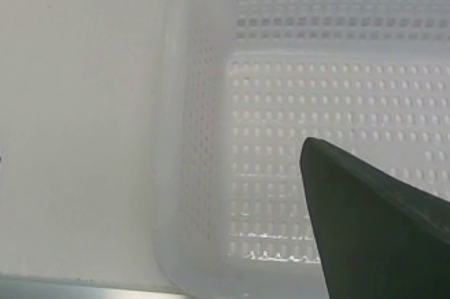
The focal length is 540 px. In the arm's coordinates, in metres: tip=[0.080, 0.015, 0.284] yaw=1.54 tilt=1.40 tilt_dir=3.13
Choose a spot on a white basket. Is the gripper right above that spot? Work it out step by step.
White basket: at (432, 56)
Where the gripper would land: (191, 262)
Offset right in the image ≈ 0.220 m
Offset up in the image ≈ 0.197 m
Image right, in the arm's axes = (cos(yaw), sin(yaw)) = (cos(1.54), sin(1.54)) = (0.031, 1.000)
Image up, in the arm's axes = (-sin(yaw), cos(yaw)) = (-1.000, 0.031)
Move = offset right × image right + offset up × image up = 0.220 × (0.031, 1.000) + 0.197 × (-1.000, 0.031) = (-0.190, 0.226) m
Goal = tip + move = (0.080, 0.015) + (-0.190, 0.226) = (-0.110, 0.241) m
Distance to move = √((-0.190)² + 0.226²) = 0.295 m
Lined up (within 0.02 m)? 0.295 ≥ 0.02, so no
